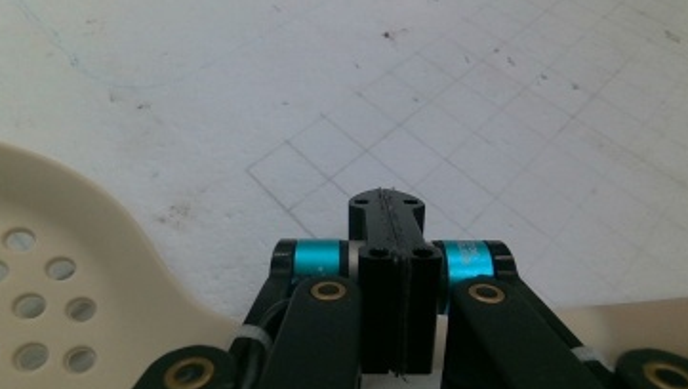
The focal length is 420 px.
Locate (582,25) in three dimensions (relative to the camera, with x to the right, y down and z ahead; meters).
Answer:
(0.122, -0.086, 0.213)

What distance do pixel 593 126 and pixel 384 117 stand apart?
0.089 m

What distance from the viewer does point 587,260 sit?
0.140 meters

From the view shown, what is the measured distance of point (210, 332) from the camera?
10.5cm

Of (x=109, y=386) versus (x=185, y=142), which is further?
(x=185, y=142)

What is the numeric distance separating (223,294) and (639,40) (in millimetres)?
229

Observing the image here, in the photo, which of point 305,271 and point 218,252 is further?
point 218,252

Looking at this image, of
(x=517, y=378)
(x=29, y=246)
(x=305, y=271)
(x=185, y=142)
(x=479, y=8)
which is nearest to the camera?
(x=517, y=378)

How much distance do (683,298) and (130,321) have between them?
0.165 metres

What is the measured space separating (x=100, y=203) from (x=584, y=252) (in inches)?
6.05

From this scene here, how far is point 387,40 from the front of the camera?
198 mm

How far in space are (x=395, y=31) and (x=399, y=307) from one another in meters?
0.164

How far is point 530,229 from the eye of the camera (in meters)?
0.145

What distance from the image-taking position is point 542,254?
0.140 metres

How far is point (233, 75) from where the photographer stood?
180 mm

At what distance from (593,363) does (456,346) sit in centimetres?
1.9

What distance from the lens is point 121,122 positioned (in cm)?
16.2

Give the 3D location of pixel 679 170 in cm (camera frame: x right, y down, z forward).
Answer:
(13.3, -0.9, 16.4)

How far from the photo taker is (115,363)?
0.317 ft

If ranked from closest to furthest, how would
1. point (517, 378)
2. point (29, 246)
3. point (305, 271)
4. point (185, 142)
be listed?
1. point (517, 378)
2. point (305, 271)
3. point (29, 246)
4. point (185, 142)

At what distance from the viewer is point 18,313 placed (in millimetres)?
101

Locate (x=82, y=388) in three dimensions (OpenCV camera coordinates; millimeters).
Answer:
(-60, 44, 92)
